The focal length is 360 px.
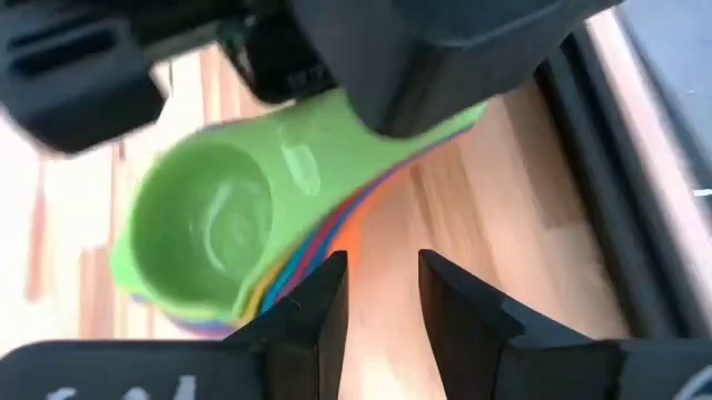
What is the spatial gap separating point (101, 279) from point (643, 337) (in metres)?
0.267

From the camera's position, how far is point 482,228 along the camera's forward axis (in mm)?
162

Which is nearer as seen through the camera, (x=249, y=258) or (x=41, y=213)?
(x=249, y=258)

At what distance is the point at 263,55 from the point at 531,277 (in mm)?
135

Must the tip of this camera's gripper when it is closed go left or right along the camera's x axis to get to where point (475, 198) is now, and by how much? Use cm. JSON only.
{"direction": "right", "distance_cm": 4.6}

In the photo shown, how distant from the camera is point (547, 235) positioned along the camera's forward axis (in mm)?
154

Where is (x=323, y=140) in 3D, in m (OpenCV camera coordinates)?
(-0.009, -0.019, 0.115)

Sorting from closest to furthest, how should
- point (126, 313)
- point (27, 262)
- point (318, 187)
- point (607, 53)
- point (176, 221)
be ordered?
point (318, 187)
point (176, 221)
point (607, 53)
point (126, 313)
point (27, 262)

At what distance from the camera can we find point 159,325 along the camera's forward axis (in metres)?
0.195

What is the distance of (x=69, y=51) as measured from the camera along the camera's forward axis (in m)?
0.083

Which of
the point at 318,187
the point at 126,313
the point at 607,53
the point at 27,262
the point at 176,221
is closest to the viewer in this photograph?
the point at 318,187

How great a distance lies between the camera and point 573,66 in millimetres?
151

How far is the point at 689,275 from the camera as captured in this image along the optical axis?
0.409 feet

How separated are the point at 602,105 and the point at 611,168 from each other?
0.027m

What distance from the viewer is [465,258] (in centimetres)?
16.1

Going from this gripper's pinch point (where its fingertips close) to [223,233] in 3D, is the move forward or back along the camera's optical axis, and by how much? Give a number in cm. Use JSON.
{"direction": "forward", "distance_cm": 2.5}

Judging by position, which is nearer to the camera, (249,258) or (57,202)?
(249,258)

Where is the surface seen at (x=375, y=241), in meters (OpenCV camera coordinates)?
(0.011, 0.019, 0.174)

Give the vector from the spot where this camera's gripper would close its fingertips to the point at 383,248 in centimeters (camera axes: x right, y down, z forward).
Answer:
(0.4, 0.4, 6.3)

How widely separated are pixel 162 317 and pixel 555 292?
0.639ft

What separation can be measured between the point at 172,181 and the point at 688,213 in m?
0.193

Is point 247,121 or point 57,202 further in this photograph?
point 57,202

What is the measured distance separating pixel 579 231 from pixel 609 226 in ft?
0.049

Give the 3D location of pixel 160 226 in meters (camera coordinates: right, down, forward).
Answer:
(-0.069, 0.009, 0.129)

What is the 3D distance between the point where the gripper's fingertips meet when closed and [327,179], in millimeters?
32

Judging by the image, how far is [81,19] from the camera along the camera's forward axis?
85mm

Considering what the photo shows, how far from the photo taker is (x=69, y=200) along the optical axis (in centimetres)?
23.4
